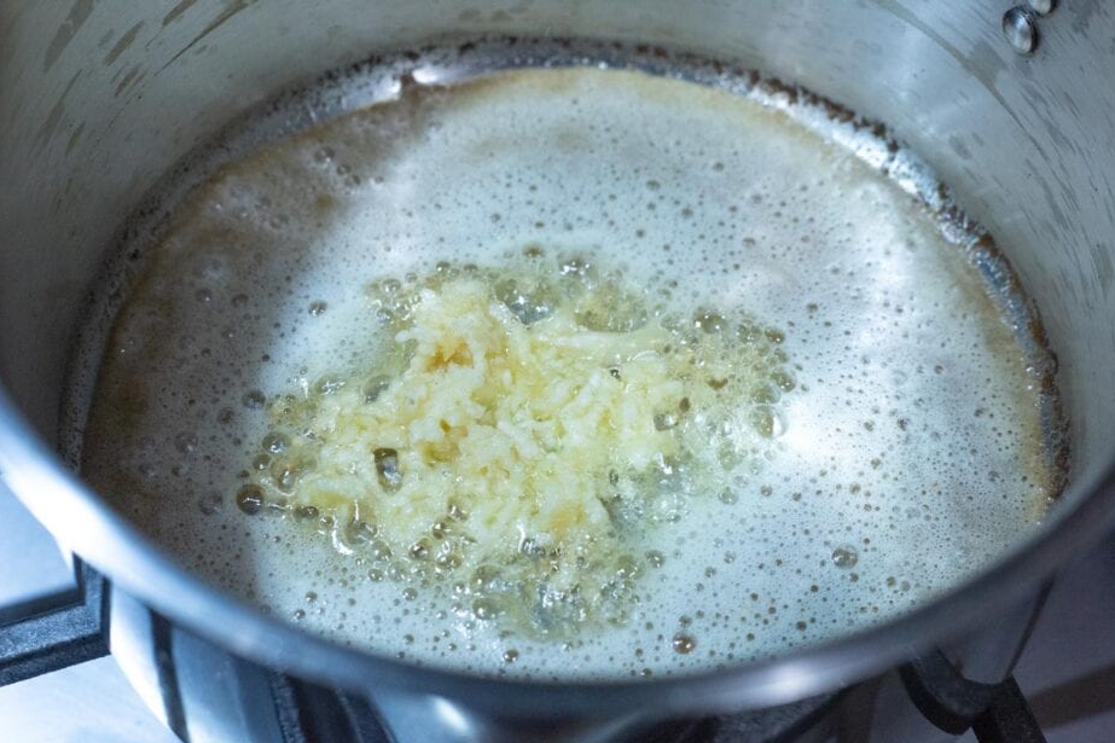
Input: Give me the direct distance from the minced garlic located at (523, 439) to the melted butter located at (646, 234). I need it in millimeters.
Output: I get 73 mm.
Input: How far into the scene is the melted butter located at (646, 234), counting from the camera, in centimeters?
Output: Roughly 42 cm from the viewpoint.
